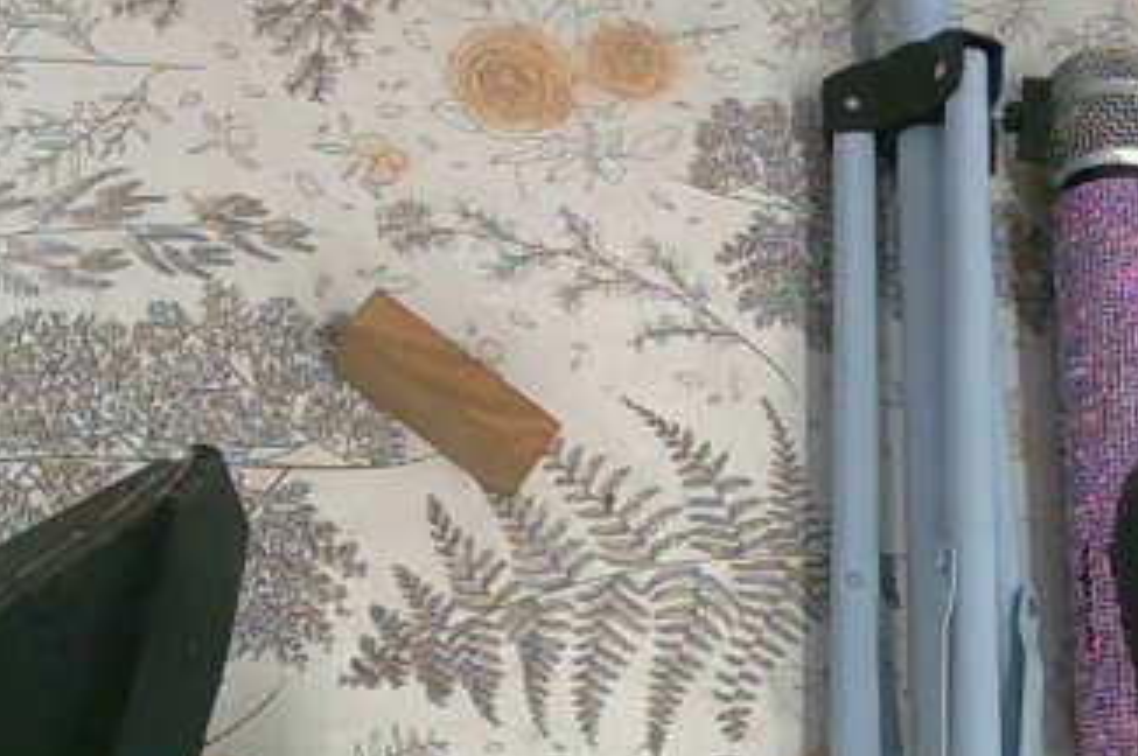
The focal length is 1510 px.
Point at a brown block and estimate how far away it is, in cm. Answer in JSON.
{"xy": [400, 358], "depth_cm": 38.2}
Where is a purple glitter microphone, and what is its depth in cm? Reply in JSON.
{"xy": [1122, 243], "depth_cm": 46.3}
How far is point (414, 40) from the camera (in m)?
0.46
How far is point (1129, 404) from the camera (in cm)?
44.1
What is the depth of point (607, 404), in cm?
42.7
